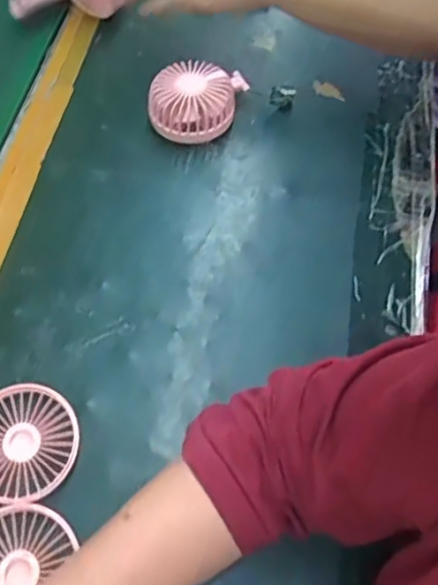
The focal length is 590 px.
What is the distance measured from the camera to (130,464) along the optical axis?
0.469 metres

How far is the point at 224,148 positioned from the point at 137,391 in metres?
0.259

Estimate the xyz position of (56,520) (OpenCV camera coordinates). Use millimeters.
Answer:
(-119, 165, 437)

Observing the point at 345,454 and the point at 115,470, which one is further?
the point at 115,470

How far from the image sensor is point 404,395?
293 millimetres

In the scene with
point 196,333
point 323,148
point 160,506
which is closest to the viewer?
point 160,506

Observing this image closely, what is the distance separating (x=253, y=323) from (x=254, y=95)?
0.255 meters

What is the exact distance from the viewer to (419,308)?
0.530 m

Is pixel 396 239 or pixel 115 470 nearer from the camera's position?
pixel 115 470

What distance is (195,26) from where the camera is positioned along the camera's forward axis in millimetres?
674

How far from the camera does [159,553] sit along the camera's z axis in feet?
1.170

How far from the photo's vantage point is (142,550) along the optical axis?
35.4cm

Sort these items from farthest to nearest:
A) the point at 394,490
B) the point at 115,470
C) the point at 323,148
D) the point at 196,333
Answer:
1. the point at 323,148
2. the point at 196,333
3. the point at 115,470
4. the point at 394,490

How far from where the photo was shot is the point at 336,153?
0.602 meters

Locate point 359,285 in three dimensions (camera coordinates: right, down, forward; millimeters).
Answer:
(123, -7, 546)

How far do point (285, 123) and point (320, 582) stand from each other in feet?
1.402

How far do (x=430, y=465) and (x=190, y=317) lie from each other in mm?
276

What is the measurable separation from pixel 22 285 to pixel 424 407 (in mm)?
378

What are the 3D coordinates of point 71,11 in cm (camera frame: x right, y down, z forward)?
(-18.5, -35.4, 71.3)

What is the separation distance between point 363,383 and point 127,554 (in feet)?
0.545

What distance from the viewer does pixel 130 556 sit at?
351 mm

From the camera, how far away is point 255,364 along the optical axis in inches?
20.24

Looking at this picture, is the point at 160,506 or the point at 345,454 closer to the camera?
the point at 345,454
